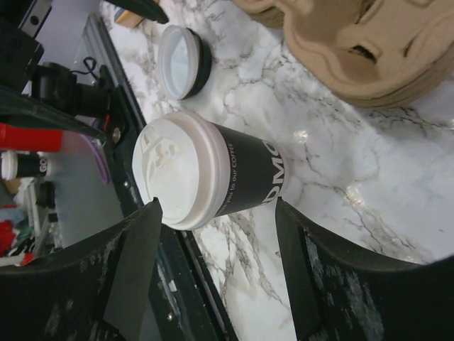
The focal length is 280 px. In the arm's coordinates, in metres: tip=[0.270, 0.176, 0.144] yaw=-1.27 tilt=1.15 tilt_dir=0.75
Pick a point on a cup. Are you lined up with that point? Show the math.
Cup: pixel (207, 170)
Spot straight below the gripper: (326, 203)
Gap right in the picture ≈ -0.027 m
Gap up in the picture ≈ 0.023 m
Picture right, in the arm's axes = (cos(yaw), sin(yaw)) = (cos(-1.27), sin(-1.27)) = (0.296, -0.955)
Picture up, in the arm's axes = (-sin(yaw), cos(yaw)) = (0.955, 0.296)
Move = gap right × picture right + gap up × picture up = -0.027 × (0.296, -0.955) + 0.023 × (0.955, 0.296) = (0.014, 0.033) m
Target = tip + move = (0.270, 0.176) + (0.014, 0.033) = (0.284, 0.209) m
Distance to move = √(0.014² + 0.033²) = 0.036 m
Lined up (within 0.02 m)? 0.036 ≥ 0.02, so no
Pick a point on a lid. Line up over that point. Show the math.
Lid: pixel (179, 52)
Spot straight below the gripper: (326, 203)
Gap right in the picture ≈ -0.185 m
Gap up in the picture ≈ 0.200 m
Picture right, in the arm's axes = (cos(yaw), sin(yaw)) = (cos(-1.27), sin(-1.27)) = (0.296, -0.955)
Picture up, in the arm's axes = (-sin(yaw), cos(yaw)) = (0.955, 0.296)
Move = gap right × picture right + gap up × picture up = -0.185 × (0.296, -0.955) + 0.200 × (0.955, 0.296) = (0.136, 0.236) m
Target = tip + move = (0.270, 0.176) + (0.136, 0.236) = (0.406, 0.412) m
Distance to move = √(0.136² + 0.236²) = 0.272 m
Lined up to begin with (within 0.02 m)? 0.272 ≥ 0.02, so no
